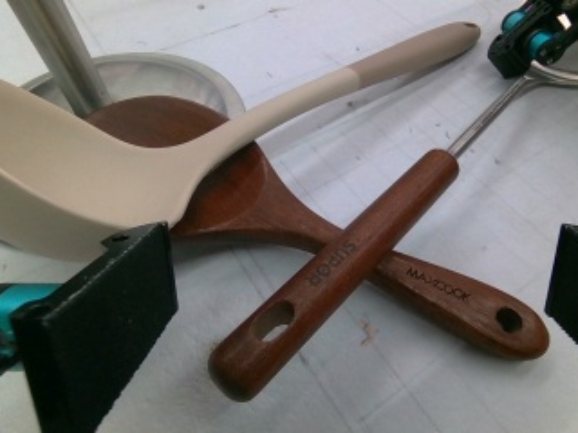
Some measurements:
How much distance lies between the wooden handle near column 248, row 358 and the beige ladle near column 55, row 184, point to point (inches)? Use a full sentence.
Answer: The beige ladle near column 55, row 184 lies at a distance from the wooden handle near column 248, row 358 of about 3.7 inches.
Find the true width of the wooden handle near column 248, row 358. Use inches. Use a full sentence.
Answer: From the image, the width of the wooden handle near column 248, row 358 is estimated at 0.7 inches.
which is deeper the wooden handle near column 248, row 358 or the dark wooden spoon near column 246, row 210
Use a full sentence.
Answer: Of the wooden handle near column 248, row 358 and the dark wooden spoon near column 246, row 210, the one sitting further away is the dark wooden spoon.
Tell me the distance from the camera to the beige ladle near column 55, row 184. Use inches. Use a full sentence.
Answer: The scene depth at the beige ladle near column 55, row 184 is 5.5 inches.
